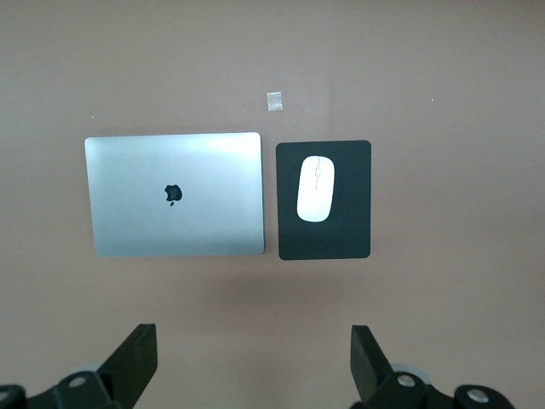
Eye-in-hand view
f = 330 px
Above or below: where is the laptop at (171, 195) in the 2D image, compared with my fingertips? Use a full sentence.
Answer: The laptop at (171, 195) appears above the fingertips in the 2D image.
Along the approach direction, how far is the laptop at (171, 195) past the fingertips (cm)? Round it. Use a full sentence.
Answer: Only counting the approach direction, the laptop at (171, 195) is forward of the fingertip plane by 41 cm.
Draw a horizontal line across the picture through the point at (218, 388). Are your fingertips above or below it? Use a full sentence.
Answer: In the picture, the fingertips are above the point at (218, 388).
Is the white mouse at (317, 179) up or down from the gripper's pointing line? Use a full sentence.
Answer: For pointing at the white mouse at (317, 179), the required vertical shift in the end effector's frame is up.
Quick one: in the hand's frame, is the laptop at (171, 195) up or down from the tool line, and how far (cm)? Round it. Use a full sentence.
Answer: For the arm to point straight at the laptop at (171, 195), its up/down shift in the end effector's frame is 5 cm up.
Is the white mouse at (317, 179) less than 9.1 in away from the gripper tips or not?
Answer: No
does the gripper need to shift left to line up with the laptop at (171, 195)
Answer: Yes
